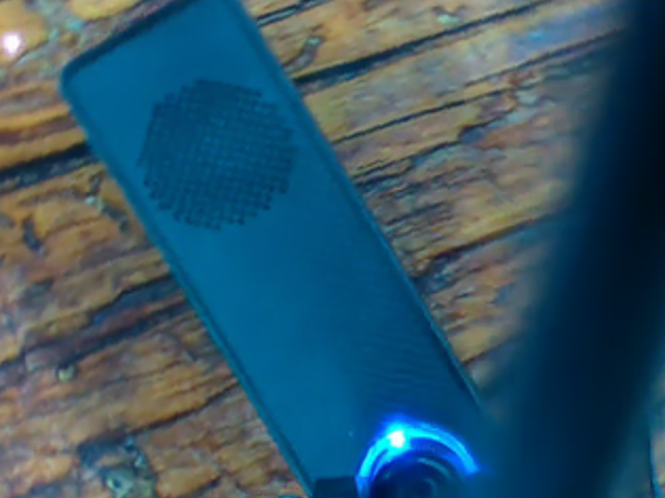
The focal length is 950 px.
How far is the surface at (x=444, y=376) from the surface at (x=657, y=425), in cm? 11
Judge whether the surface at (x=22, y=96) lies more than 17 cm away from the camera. yes
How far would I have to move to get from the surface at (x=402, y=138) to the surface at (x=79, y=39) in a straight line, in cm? 11
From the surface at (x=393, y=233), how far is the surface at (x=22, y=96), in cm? 13
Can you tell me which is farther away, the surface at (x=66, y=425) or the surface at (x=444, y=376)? surface at (x=66, y=425)
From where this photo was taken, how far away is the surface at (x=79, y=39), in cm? 33
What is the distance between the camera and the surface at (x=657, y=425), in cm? 33
